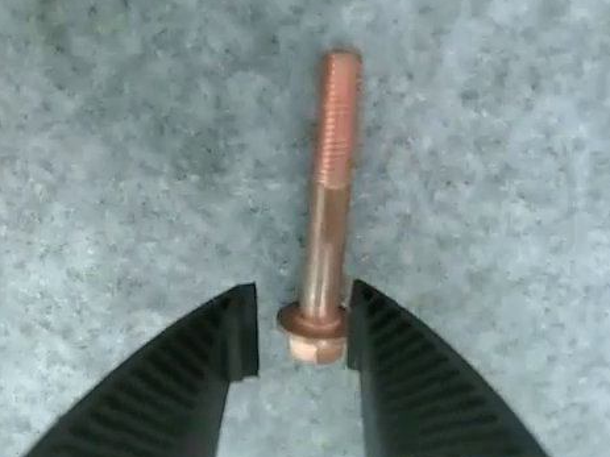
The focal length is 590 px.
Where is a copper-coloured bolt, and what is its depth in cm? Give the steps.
Position in the image: (323, 187)
Endpoints: (310, 359), (328, 52)
Size in the image = √((328 − 310)² + (359 − 52)²) = 308 px
Physical size ≈ 7.5 cm
Distance = focal length × physical size / size in the image = 590 × 7.5 / 308 = 14.4 cm
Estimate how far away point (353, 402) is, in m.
0.173
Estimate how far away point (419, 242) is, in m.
0.154
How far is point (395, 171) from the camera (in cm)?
14.7
